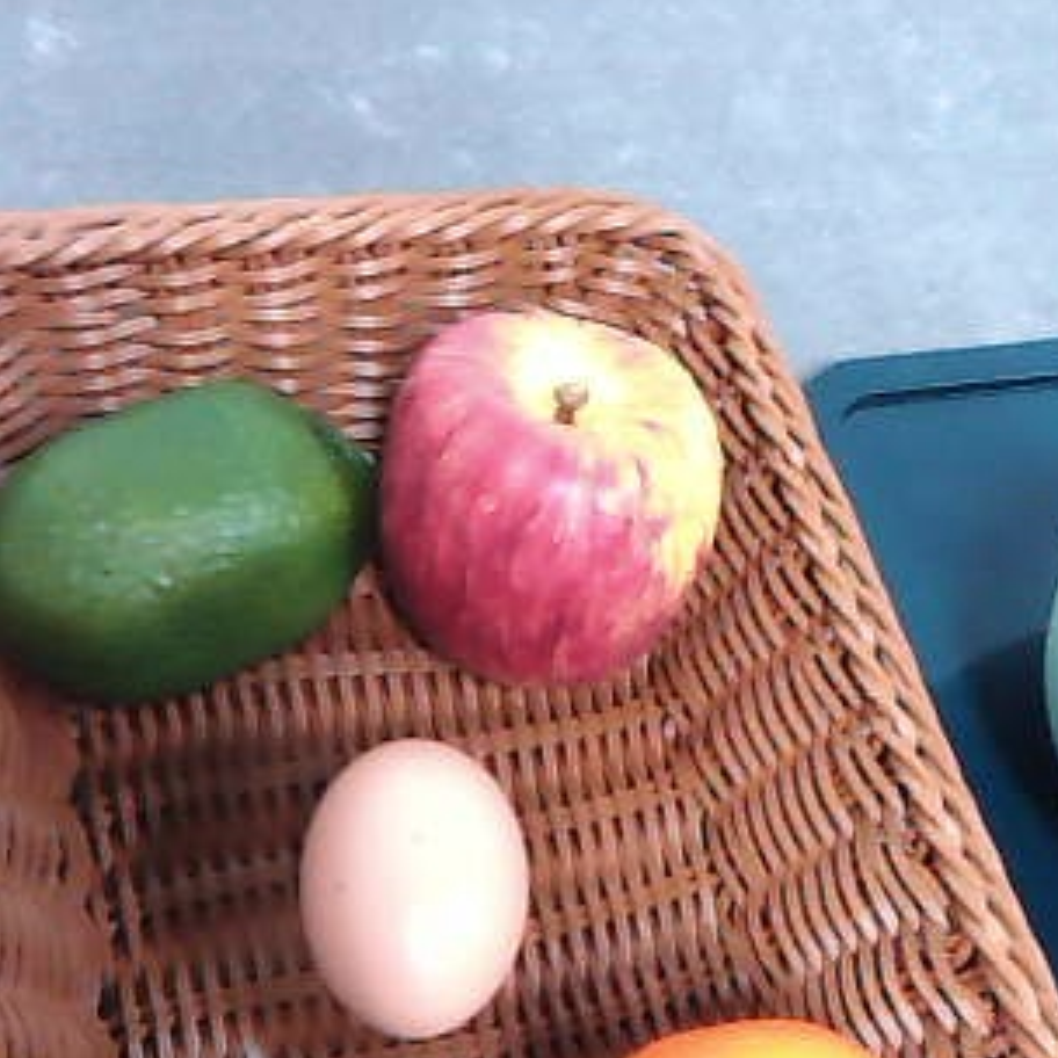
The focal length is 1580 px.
Q: Ranking the objects by how close they appear to the image's bottom edge, closest first, does the dark green round fruit at (193, 530) rank above the pale tan egg at (415, 861)?
A: no
Q: Claim one: the pale tan egg at (415, 861) sits left of the dark green round fruit at (193, 530). Claim two: the pale tan egg at (415, 861) sits right of the dark green round fruit at (193, 530). Which claim is false, the first claim or the second claim?
A: the first claim
Q: Of two statements, 'the basket at (756, 837) is left of the centre' and 'the basket at (756, 837) is right of the centre', which is true, the first or the second?
A: the second
Q: Which direction, as seen by the camera, would carry the pale tan egg at (415, 861) away from the dark green round fruit at (193, 530) rather than toward it: right or left?
A: right
Q: To slide the basket at (756, 837) away from the centre of the photo, which side of it should I push, right or left?
A: left
